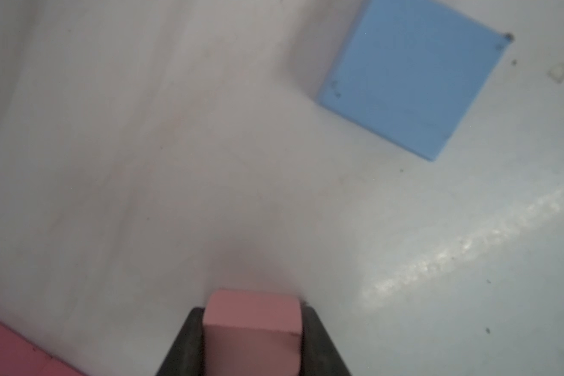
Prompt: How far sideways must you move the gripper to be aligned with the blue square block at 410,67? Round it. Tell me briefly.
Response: I'd say 3 cm right.

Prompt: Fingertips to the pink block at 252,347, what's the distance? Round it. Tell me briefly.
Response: Approximately 1 cm.

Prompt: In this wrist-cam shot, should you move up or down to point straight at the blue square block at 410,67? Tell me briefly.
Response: In the picture, up.

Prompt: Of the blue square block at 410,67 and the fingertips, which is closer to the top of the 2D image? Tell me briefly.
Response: The blue square block at 410,67 is nearer the top of the 2D image than the fingertips.

